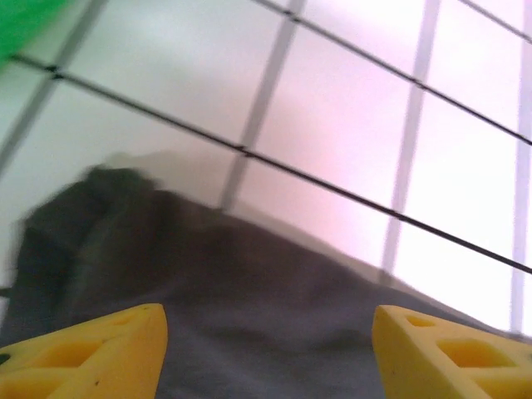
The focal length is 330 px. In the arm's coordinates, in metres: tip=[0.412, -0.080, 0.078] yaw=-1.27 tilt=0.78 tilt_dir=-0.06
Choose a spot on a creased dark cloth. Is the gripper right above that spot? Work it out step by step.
Creased dark cloth: at (270, 319)
Going straight down, the gripper lands at: (222, 308)
Offset right in the image: about 0.024 m
Offset up in the image: about -0.005 m
Image right, in the arm's axes = (cos(yaw), sin(yaw)) = (cos(-1.27), sin(-1.27)) = (0.296, -0.955)
Image up, in the arm's axes = (-sin(yaw), cos(yaw)) = (0.955, 0.296)
Move = offset right * image right + offset up * image up = 0.024 * (0.296, -0.955) + (-0.005) * (0.955, 0.296) = (0.002, -0.024) m
New position = tip + move = (0.412, -0.080) + (0.002, -0.024) = (0.414, -0.104) m
Length of the move = sqrt(0.002^2 + (-0.024)^2) = 0.024 m
Lined up (within 0.02 m)? 0.024 >= 0.02, so no
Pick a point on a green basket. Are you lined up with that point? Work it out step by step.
Green basket: at (22, 17)
Going straight down, the gripper lands at: (222, 308)
Offset right in the image: about -0.098 m
Offset up in the image: about 0.127 m
Image right, in the arm's axes = (cos(yaw), sin(yaw)) = (cos(-1.27), sin(-1.27)) = (0.296, -0.955)
Image up, in the arm's axes = (-sin(yaw), cos(yaw)) = (0.955, 0.296)
Move = offset right * image right + offset up * image up = -0.098 * (0.296, -0.955) + 0.127 * (0.955, 0.296) = (0.092, 0.131) m
New position = tip + move = (0.412, -0.080) + (0.092, 0.131) = (0.504, 0.051) m
Length of the move = sqrt(0.092^2 + 0.131^2) = 0.160 m
Lined up (within 0.02 m)? 0.160 >= 0.02, so no
